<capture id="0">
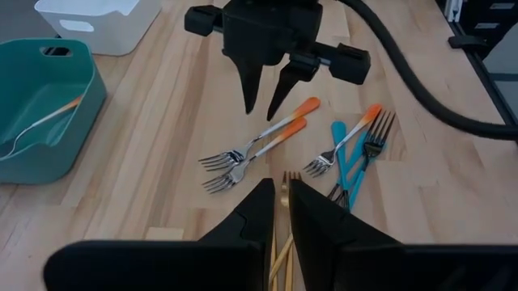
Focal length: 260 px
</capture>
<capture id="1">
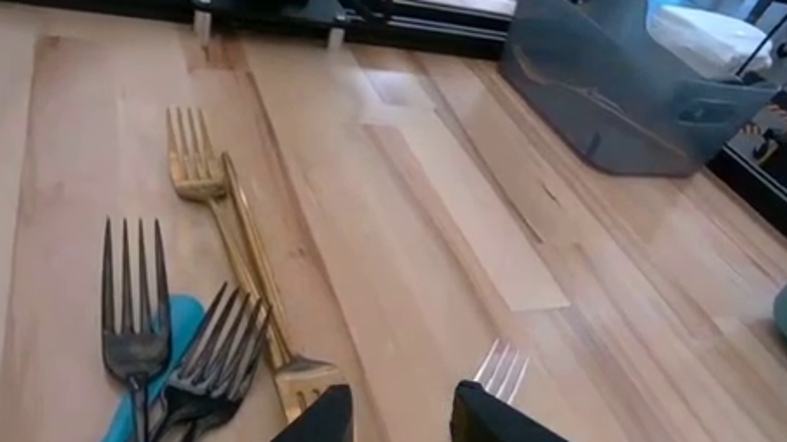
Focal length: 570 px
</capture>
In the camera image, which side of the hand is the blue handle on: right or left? Left.
